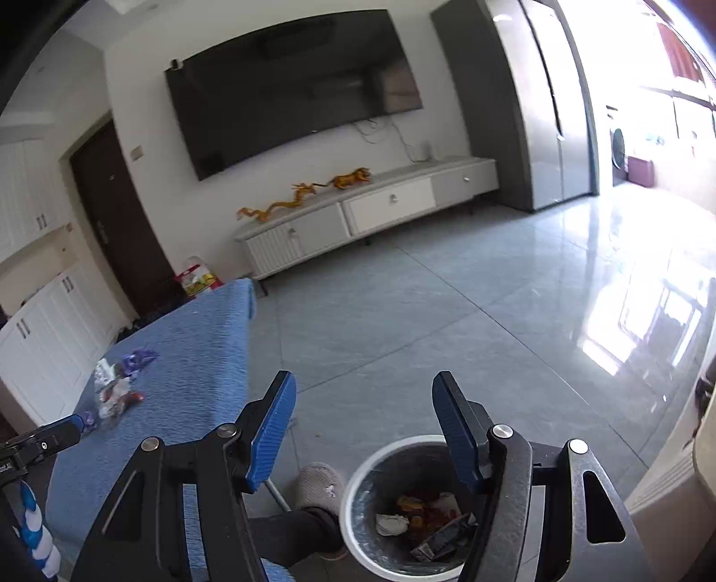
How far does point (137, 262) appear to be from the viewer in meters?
1.94

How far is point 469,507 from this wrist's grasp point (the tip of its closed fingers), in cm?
43.0

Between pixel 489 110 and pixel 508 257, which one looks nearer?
pixel 508 257

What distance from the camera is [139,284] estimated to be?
6.678ft

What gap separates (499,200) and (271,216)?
160.1 cm

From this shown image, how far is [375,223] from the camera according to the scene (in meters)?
1.60

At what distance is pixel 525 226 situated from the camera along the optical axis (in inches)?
56.28

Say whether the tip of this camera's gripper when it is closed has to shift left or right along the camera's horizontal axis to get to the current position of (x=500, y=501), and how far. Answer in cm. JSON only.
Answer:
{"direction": "right", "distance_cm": 3.0}

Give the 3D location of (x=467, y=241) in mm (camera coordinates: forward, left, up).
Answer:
(1450, -584, 353)

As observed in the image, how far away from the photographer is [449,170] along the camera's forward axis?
5.107 ft

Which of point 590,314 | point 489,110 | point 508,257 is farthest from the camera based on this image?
point 489,110

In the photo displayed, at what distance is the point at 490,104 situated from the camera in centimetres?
134.3

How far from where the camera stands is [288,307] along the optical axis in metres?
1.39

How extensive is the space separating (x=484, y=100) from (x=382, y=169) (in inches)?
35.97

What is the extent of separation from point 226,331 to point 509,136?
190.0cm

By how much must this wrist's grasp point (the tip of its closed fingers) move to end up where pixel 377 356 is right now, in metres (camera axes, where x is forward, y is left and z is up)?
(0.805, -0.043, -0.139)

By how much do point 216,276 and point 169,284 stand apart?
2.994 ft

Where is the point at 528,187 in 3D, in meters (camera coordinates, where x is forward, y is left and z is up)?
(1.455, -1.079, 0.769)

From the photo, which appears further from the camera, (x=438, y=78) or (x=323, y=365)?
(x=438, y=78)

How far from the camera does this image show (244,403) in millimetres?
319

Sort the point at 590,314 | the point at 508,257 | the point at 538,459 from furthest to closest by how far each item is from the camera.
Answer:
the point at 508,257
the point at 590,314
the point at 538,459

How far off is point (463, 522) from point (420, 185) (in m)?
1.66

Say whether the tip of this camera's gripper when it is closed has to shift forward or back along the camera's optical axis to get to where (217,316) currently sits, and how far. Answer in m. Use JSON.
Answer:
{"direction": "forward", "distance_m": 0.351}

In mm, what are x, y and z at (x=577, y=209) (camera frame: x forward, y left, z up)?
(1458, -1534, 688)

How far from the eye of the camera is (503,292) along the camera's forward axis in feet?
3.31

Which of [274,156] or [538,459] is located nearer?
[538,459]

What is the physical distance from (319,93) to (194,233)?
1206 mm
